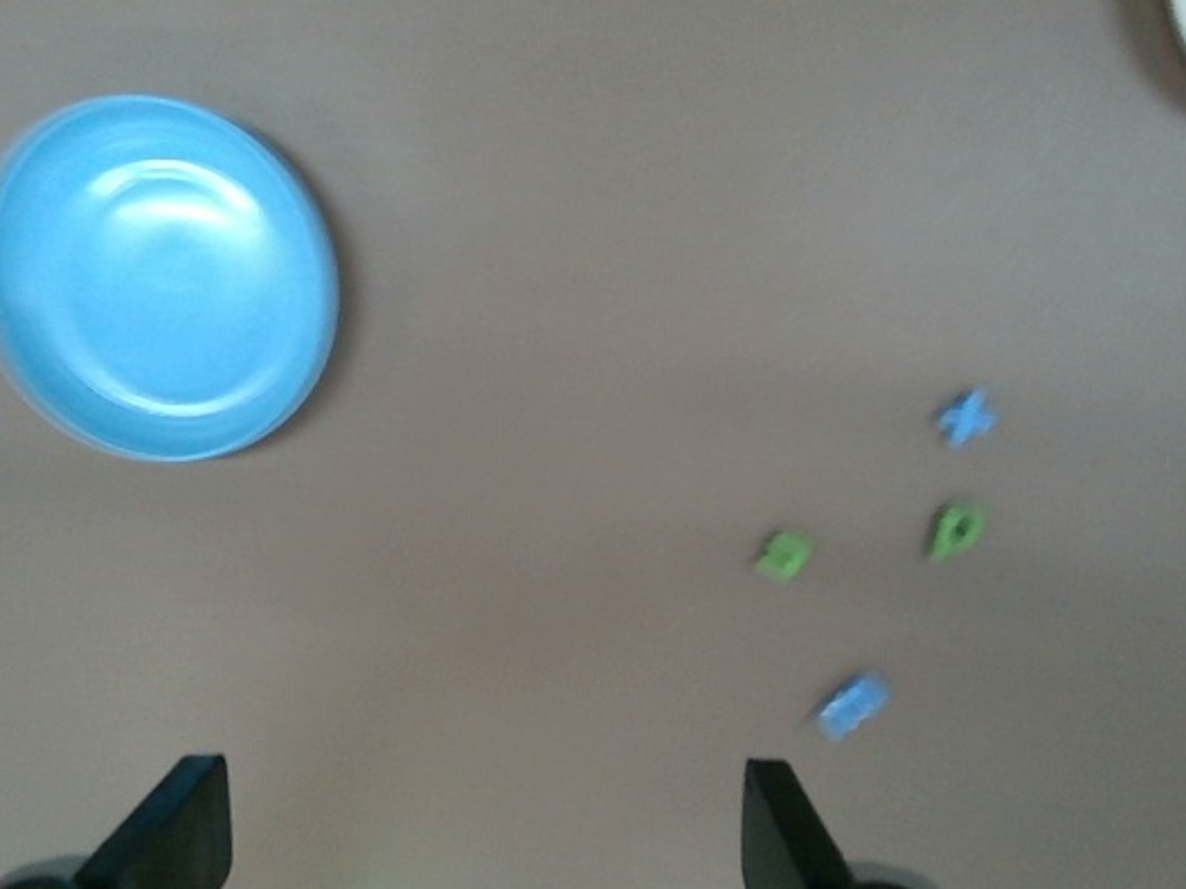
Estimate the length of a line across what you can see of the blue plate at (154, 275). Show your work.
Physical size ≈ 20.0 cm
Edges: (154, 95), (154, 460)
Size in the image = 460 − 95 = 365 px
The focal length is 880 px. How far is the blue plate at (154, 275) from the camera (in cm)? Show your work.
Distance = focal length × physical size ÷ size in the image = 880 × 20.0 ÷ 365 = 48.2 cm
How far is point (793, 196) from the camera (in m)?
0.486
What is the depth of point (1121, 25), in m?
0.461
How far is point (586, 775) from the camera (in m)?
0.584
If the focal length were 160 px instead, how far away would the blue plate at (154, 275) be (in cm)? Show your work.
Distance = focal length × physical size ÷ size in the image = 160 × 20.0 ÷ 365 = 8.8 cm
